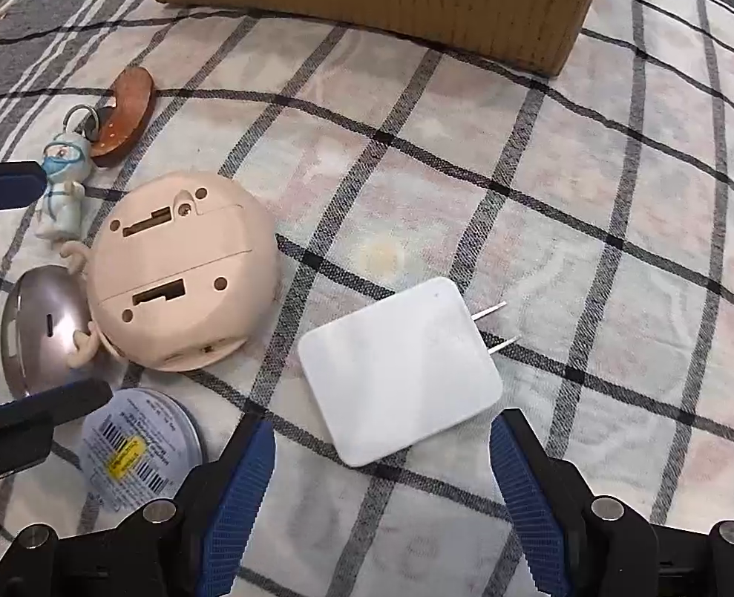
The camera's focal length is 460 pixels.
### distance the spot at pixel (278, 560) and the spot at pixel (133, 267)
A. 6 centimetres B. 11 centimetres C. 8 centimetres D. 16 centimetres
B. 11 centimetres

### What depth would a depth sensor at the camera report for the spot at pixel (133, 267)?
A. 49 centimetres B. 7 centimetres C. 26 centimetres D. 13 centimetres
D. 13 centimetres

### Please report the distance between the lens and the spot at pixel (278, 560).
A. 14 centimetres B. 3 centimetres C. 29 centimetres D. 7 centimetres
A. 14 centimetres

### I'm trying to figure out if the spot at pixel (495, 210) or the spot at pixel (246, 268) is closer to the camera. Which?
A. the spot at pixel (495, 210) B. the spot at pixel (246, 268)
B. the spot at pixel (246, 268)

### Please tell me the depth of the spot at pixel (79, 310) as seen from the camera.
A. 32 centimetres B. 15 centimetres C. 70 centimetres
B. 15 centimetres

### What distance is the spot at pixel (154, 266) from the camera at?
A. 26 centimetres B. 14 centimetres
B. 14 centimetres

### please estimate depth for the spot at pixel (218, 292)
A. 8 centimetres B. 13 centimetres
B. 13 centimetres

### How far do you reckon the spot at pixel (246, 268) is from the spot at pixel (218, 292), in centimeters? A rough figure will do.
1 centimetre

